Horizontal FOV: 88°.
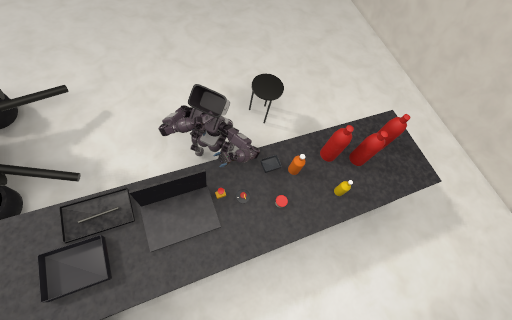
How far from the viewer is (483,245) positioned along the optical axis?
3717 mm

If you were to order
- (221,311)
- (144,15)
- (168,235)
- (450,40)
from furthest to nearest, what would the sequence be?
(144,15), (450,40), (221,311), (168,235)

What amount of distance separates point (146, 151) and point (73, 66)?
1.864 metres

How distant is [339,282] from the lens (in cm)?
322.8

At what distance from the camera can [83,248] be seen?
217.6 centimetres

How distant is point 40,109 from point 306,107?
383.0 centimetres

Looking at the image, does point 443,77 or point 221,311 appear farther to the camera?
point 443,77

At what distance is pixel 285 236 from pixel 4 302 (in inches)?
86.90

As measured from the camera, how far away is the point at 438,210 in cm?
385.4

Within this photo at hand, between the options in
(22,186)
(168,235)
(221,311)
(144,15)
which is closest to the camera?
(168,235)

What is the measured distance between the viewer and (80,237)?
2178 mm

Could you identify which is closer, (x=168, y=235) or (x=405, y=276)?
(x=168, y=235)

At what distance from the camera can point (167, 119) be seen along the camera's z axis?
2482 millimetres

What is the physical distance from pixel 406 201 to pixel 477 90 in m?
2.009

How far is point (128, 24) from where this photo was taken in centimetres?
454.3

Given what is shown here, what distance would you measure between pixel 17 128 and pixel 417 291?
5.523 meters

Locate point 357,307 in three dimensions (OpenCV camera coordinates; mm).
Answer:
(1196, 1738, 3136)

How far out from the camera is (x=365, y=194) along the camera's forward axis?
2770 mm

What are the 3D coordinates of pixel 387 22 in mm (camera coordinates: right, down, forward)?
(2518, -2633, 5097)

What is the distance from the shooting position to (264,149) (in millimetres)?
2828

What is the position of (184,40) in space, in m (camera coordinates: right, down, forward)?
(-1.228, -2.052, 4.570)

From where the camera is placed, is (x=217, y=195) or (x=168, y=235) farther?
(x=217, y=195)

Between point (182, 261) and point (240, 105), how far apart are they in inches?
101.75
